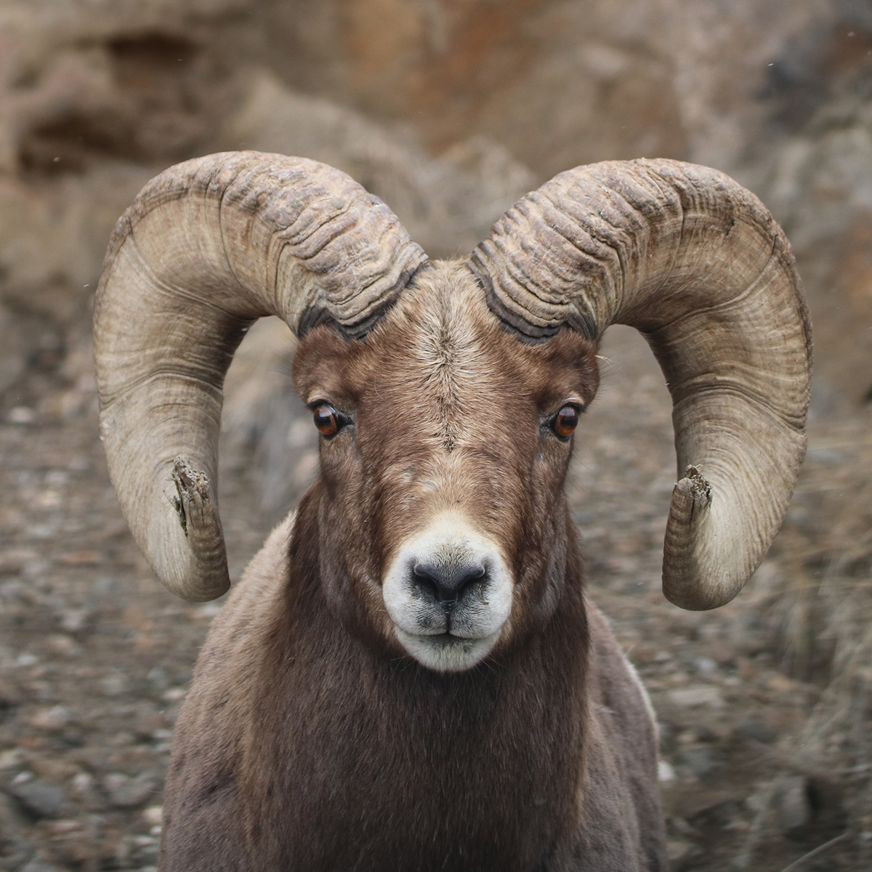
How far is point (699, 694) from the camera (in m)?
7.434
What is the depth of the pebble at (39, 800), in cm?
644.9
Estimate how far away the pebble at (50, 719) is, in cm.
716.0
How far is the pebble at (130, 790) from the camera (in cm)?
660.9
